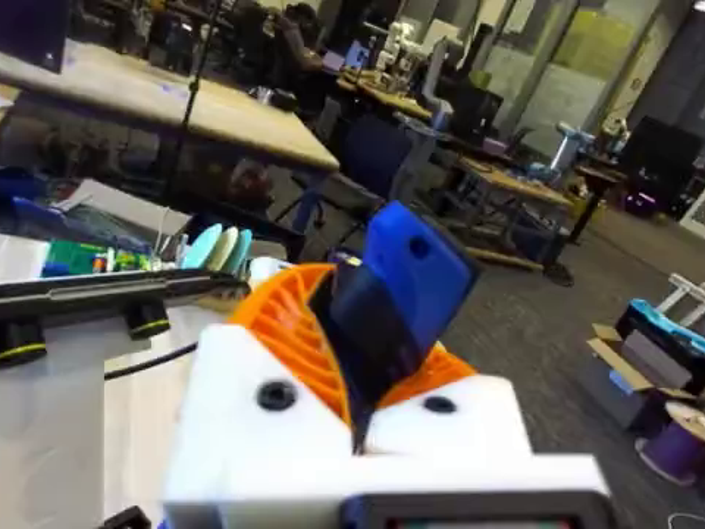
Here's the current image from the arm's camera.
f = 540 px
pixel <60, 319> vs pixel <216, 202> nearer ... pixel <60, 319>
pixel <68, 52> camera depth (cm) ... 232
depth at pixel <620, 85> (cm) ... 620
